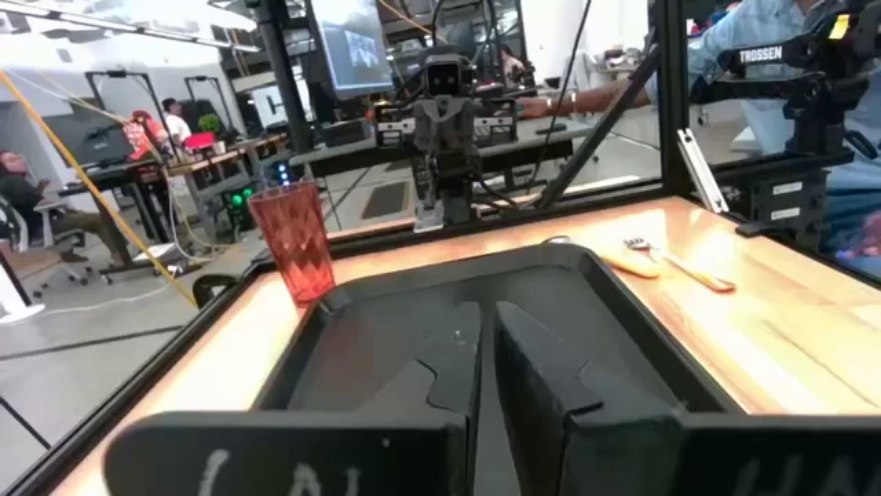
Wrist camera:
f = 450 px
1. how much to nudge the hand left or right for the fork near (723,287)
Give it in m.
Right by 0.266 m.
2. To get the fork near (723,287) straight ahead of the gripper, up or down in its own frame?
Down.
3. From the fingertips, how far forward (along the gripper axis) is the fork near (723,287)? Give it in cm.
30.6 cm.
